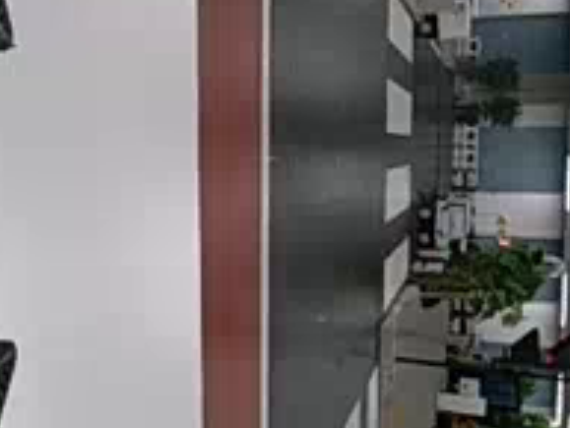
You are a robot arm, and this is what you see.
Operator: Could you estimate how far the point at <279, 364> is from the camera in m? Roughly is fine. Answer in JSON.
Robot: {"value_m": 3.5}
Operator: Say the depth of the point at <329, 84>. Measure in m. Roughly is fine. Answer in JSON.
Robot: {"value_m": 4.3}
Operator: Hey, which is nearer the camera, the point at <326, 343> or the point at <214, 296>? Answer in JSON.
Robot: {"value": "point at <214, 296>"}
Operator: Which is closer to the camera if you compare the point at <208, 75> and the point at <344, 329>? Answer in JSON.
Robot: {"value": "point at <208, 75>"}
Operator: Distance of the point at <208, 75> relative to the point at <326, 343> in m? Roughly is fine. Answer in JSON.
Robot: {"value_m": 2.4}
